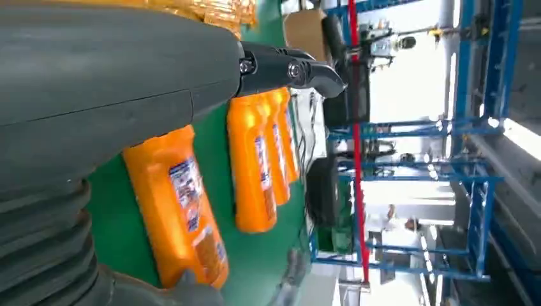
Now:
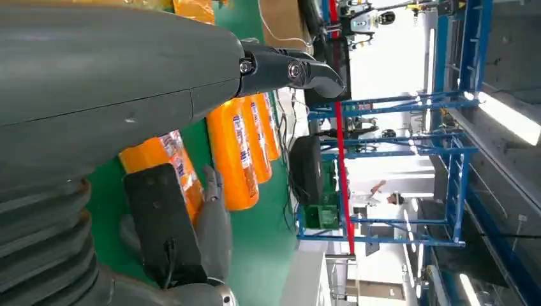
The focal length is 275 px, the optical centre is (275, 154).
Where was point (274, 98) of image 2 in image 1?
[294, 119]
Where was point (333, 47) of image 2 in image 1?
[353, 70]
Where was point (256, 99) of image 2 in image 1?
[277, 120]
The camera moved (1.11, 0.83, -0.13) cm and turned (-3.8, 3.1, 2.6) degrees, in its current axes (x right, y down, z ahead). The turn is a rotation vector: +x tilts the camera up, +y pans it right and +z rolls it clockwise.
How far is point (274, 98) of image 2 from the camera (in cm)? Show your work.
In image 1: (294, 119)
Lens distortion: small
Corrected for the turn = (294, 119) rotated by (3.8, -3.1, -2.6) degrees = (277, 100)
Shift in x = 277 − 274 = 3 px, too small to triangulate
Estimated depth ≈ 90.2 cm
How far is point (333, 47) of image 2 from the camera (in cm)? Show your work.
In image 1: (353, 70)
Lens distortion: small
Corrected for the turn = (353, 70) rotated by (3.8, -3.1, -2.6) degrees = (334, 48)
Shift in x = 334 − 333 = 1 px, too small to triangulate
Estimated depth ≈ 190.1 cm
